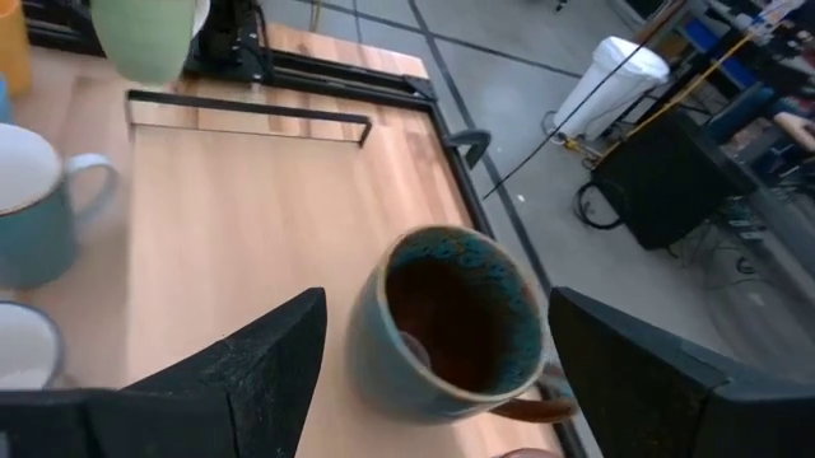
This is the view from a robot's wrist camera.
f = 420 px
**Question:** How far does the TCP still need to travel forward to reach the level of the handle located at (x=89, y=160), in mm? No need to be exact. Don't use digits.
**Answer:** two hundred fifty-two millimetres

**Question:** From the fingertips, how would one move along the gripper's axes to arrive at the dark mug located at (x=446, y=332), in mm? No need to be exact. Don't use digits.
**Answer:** seventeen millimetres right, then one hundred ten millimetres down, then one hundred forty-eight millimetres forward

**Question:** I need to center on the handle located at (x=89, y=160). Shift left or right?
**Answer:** left

